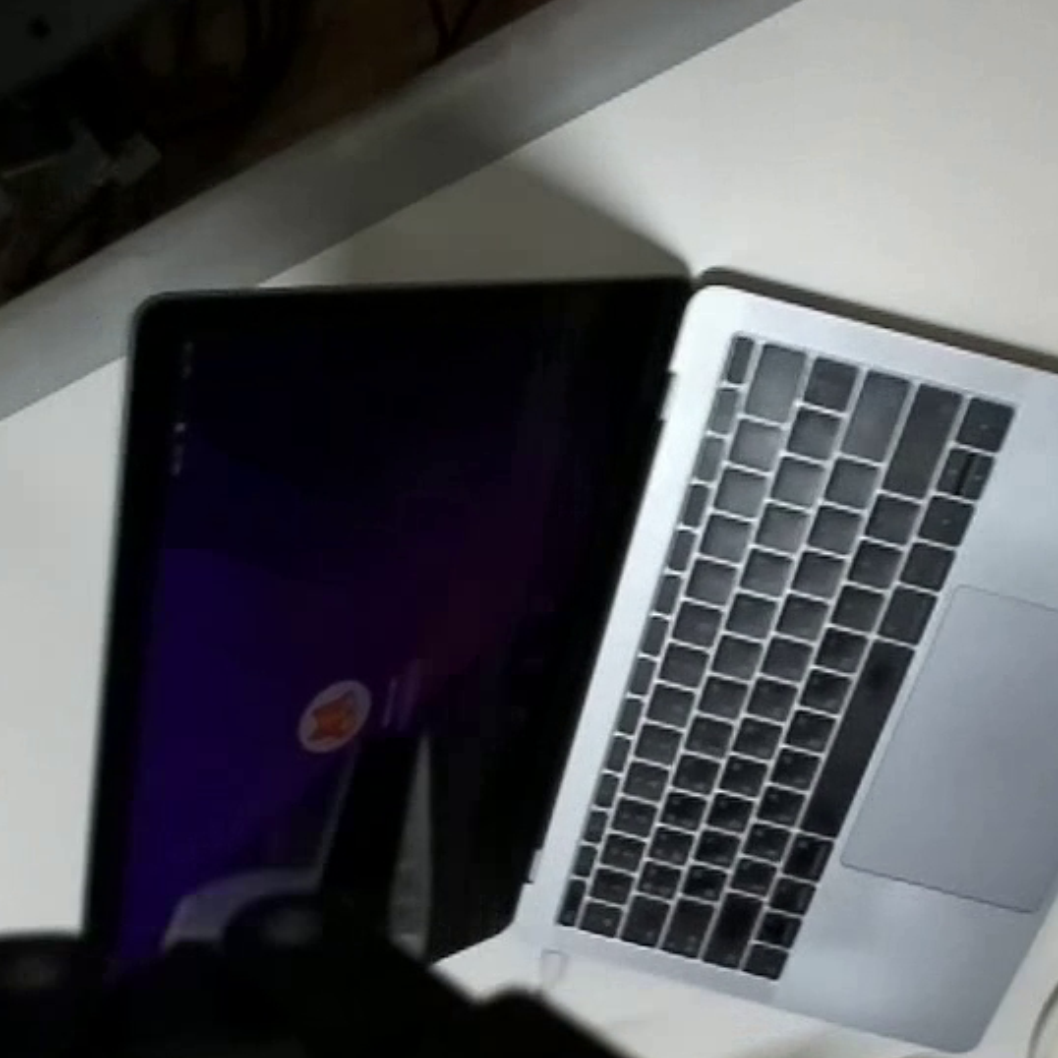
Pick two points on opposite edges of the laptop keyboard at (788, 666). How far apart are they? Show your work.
Real size ≈ 10.2 cm
Opposite edges: (648, 622), (894, 699)
Apparent size = sqrt((894 - 648)^2 + (699 - 622)^2) = 258 px
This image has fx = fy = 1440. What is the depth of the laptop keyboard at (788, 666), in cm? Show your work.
Distance from the camera = focal length * real size / apparent size = 1440 * 10.2 / 258 = 56.9 cm
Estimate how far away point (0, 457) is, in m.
0.58
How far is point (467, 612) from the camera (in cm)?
51.7
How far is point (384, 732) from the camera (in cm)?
51.9
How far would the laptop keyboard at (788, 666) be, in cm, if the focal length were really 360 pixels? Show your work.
Distance from the camera = focal length * real size / apparent size = 360 * 10.2 / 258 = 14.2 cm
